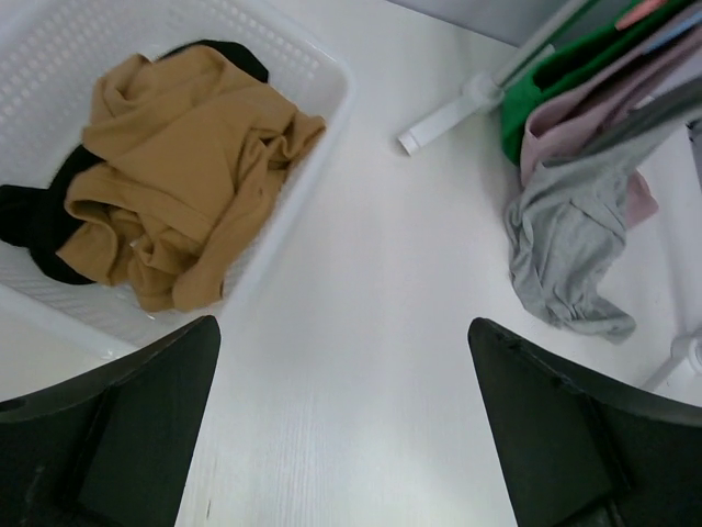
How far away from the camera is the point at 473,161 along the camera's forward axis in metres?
0.602

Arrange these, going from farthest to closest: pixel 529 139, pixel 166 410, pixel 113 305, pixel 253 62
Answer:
1. pixel 529 139
2. pixel 253 62
3. pixel 113 305
4. pixel 166 410

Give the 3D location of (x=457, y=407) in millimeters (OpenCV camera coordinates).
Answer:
(122, 162, 493)

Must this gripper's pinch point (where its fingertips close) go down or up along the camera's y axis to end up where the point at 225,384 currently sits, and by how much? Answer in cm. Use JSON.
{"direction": "down", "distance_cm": 9.4}

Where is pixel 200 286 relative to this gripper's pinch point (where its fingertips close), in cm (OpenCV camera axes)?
(-12.0, -0.4, 19.3)

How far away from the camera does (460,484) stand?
471 mm

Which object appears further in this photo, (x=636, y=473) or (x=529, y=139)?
(x=529, y=139)

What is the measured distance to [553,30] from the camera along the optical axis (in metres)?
0.506

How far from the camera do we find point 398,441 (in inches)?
18.05

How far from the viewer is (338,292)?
47.9cm

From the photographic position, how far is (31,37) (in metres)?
0.348

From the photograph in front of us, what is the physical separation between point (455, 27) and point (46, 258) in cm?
63.7

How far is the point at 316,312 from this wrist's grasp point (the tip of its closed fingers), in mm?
318

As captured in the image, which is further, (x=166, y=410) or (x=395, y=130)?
(x=395, y=130)

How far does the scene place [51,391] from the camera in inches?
3.22

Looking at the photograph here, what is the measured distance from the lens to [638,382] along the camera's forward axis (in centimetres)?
60.4

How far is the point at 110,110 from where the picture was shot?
1.091 ft

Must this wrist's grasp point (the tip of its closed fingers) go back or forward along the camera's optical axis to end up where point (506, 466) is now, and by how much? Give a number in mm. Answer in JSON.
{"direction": "back", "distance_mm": 35}

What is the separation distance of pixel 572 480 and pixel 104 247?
0.386 m

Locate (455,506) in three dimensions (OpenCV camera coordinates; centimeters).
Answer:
(11.2, 26.0, 46.2)

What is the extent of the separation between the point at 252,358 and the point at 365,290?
0.147 metres

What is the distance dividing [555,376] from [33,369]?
0.423m

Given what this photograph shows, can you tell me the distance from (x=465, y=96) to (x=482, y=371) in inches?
22.02

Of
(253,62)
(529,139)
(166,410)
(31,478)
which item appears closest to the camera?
(31,478)

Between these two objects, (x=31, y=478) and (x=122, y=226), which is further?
(x=122, y=226)

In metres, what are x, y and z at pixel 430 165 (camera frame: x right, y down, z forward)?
(0.104, -0.137, 0.574)

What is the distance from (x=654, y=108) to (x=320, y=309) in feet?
1.251
